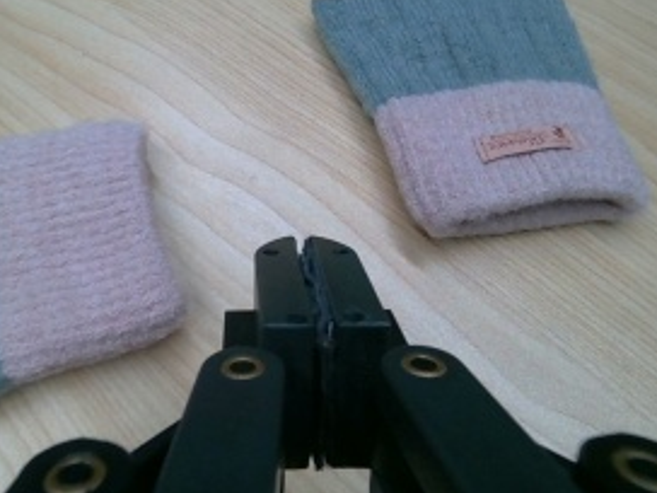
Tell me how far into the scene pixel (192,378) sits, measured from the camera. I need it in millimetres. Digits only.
148
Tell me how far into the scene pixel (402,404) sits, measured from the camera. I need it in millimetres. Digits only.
66
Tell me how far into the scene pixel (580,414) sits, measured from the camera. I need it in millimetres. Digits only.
163
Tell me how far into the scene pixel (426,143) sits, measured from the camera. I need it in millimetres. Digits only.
176
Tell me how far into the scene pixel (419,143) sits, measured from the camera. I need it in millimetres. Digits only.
177
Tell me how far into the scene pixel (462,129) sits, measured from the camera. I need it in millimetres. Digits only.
184
